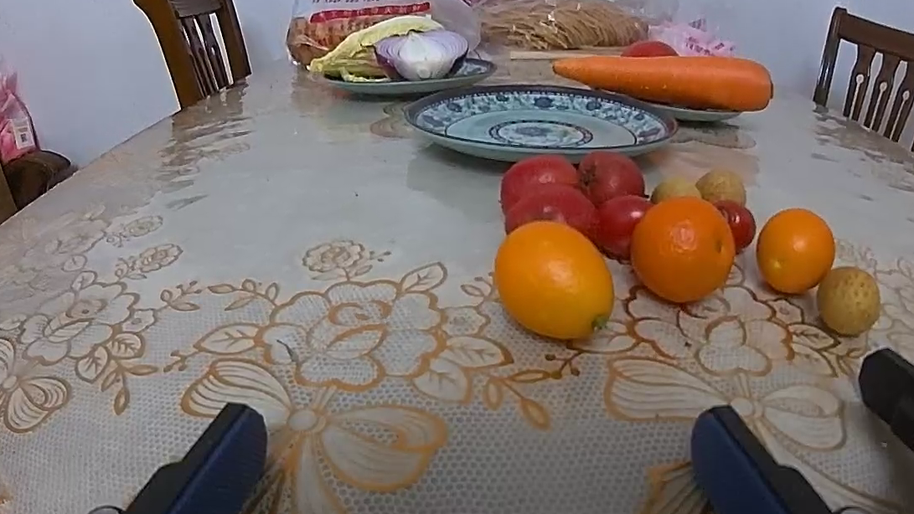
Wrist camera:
For a two-finger grasp, how wide is the orange at <550, 278>? [mm] Digits only.
Answer:
30
I want to know how far the carrot is from the camera. [mm] Digits only.
Answer:
367
Which of the orange at <550, 278> and the blue-patterned plate at <504, 123> is at the greater distance from the camera?
Answer:
blue-patterned plate
